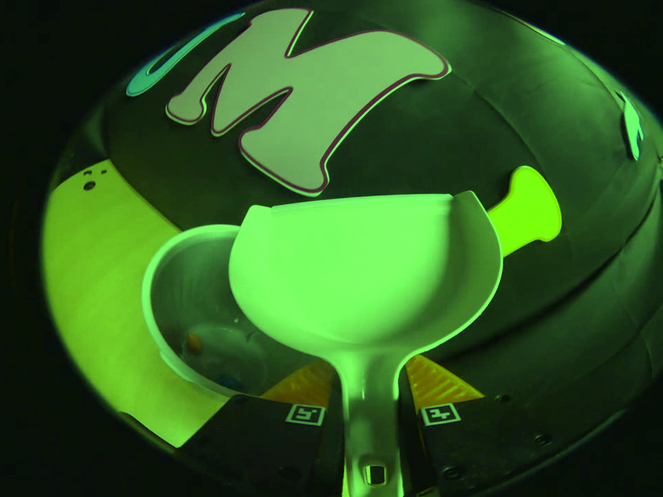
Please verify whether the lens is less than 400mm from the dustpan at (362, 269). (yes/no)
Yes
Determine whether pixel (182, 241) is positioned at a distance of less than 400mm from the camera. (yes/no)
Yes
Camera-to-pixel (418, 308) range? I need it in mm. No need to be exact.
I'd say 147mm.
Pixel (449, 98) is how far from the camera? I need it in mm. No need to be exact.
Approximately 175mm.
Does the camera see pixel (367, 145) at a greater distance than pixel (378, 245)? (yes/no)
Yes
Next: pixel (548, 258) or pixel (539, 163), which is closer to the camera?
Closer: pixel (539, 163)
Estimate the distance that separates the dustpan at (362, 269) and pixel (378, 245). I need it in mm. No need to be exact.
About 26mm.
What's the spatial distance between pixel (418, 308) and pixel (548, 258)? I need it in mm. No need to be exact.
Best guess: 338mm.
